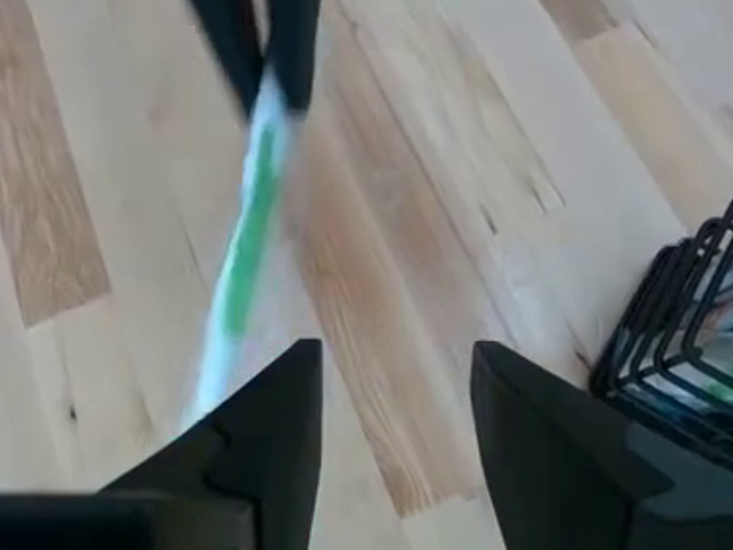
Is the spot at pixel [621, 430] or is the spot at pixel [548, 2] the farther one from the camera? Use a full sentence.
Of the spot at pixel [621, 430] and the spot at pixel [548, 2], the one with the larger depth is the spot at pixel [548, 2].
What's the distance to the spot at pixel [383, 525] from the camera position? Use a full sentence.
By my estimate, the spot at pixel [383, 525] is 0.272 meters from the camera.
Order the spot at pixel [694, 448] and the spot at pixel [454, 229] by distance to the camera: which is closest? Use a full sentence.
The nearer to the camera, of the spot at pixel [694, 448] and the spot at pixel [454, 229], is the spot at pixel [694, 448].
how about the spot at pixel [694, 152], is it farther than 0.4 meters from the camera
nope
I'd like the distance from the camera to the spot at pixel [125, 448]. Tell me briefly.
The depth of the spot at pixel [125, 448] is 0.285 meters.
